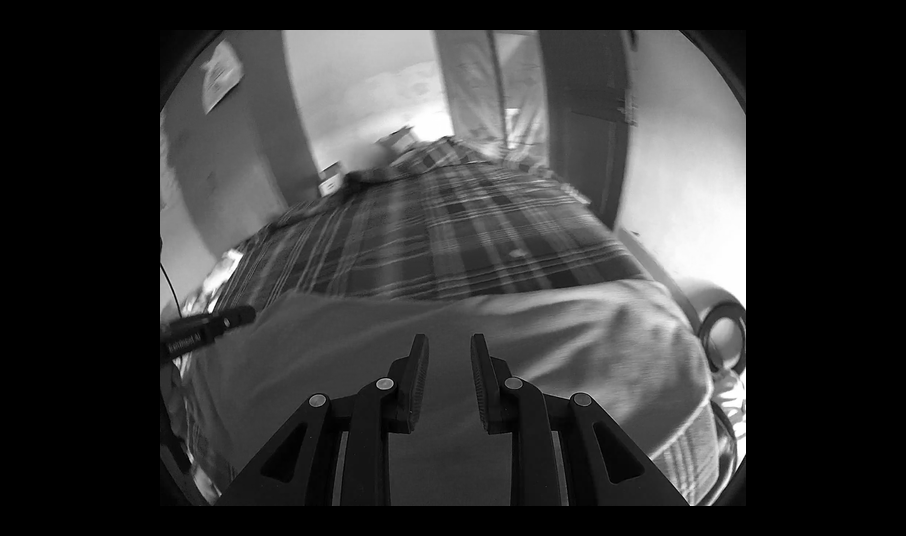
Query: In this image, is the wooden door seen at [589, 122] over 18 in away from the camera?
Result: Yep.
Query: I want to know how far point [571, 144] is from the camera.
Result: Approx. 46.0 in.
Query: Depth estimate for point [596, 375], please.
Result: Approx. 5.0 in.
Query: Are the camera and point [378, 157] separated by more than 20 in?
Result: Yep.
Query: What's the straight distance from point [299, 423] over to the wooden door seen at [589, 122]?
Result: Approx. 60.3 in.
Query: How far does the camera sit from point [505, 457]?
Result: Approx. 4.0 in.
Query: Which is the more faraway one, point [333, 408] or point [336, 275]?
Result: Point [336, 275].
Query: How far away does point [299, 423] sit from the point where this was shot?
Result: Approx. 2.0 in.
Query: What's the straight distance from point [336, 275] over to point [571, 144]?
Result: Approx. 63.5 in.
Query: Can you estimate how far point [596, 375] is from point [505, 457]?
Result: Approx. 3.3 in.
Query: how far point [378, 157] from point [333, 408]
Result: Approx. 61.1 in.
